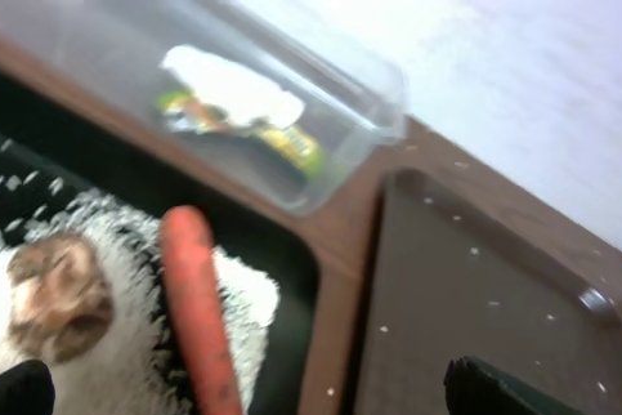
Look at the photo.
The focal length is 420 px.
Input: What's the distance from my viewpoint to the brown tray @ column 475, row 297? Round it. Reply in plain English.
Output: The depth of the brown tray is 36 centimetres.
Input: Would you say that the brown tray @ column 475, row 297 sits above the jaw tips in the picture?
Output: Yes.
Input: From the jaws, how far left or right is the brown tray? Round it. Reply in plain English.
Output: Measured sideways from the fingers, the position of the brown tray is 19 centimetres right.
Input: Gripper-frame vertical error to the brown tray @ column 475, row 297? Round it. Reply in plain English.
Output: The TCP, moving up or down in the tool frame to center on the brown tray @ column 475, row 297, needs to go 14 centimetres down.
